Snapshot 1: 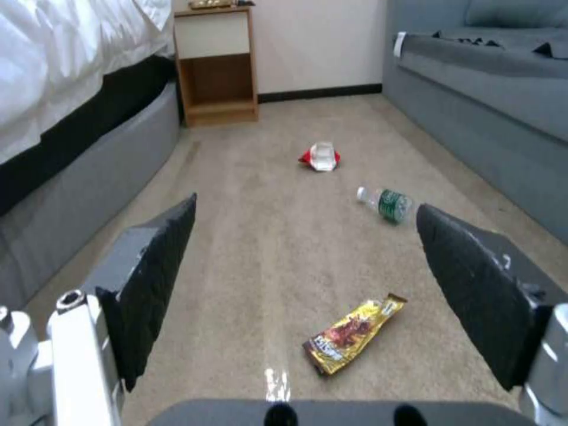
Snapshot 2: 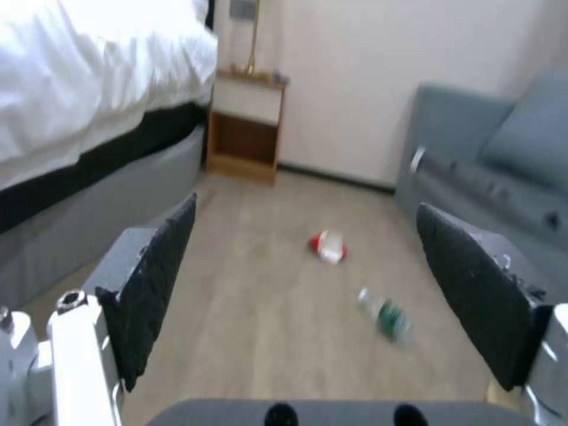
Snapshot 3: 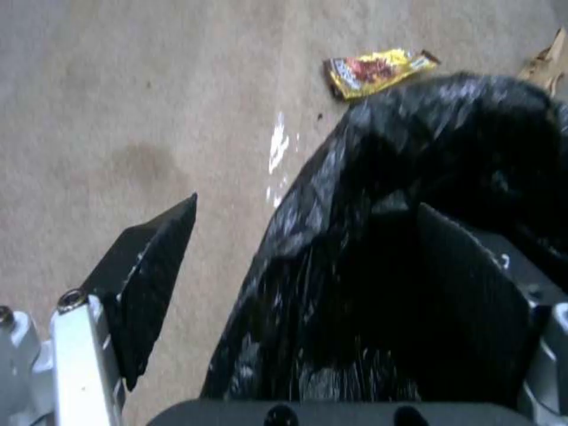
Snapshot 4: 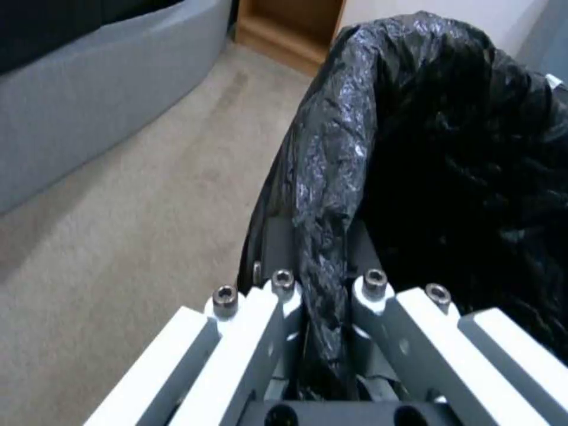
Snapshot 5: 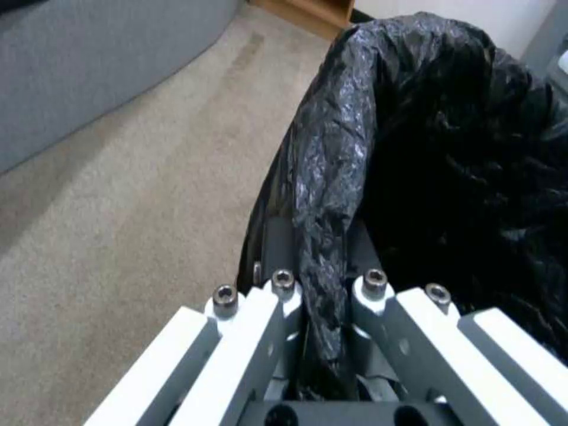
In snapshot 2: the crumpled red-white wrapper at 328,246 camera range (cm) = 113.1
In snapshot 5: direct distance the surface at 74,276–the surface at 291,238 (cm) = 41.4
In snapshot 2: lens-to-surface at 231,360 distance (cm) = 66.9
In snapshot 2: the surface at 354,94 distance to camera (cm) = 186.5
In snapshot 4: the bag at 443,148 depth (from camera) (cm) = 19.2
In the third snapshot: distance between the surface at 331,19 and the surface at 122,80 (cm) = 39.2
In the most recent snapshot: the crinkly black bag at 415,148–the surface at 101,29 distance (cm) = 54.4
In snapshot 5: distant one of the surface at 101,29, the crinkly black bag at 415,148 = surface at 101,29
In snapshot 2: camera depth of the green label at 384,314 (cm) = 82.7
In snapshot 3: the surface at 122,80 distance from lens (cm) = 44.4
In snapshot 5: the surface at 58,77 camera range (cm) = 45.2
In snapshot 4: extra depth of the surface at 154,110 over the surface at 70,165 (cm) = 17.8
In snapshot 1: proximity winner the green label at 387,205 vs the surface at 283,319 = surface at 283,319
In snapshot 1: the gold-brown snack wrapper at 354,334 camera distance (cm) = 56.6
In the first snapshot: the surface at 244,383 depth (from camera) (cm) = 51.3
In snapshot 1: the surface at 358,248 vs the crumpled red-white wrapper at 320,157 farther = crumpled red-white wrapper at 320,157
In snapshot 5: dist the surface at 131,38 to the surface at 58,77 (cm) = 15.3
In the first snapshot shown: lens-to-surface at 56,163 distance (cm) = 69.9
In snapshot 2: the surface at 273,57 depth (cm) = 184.6
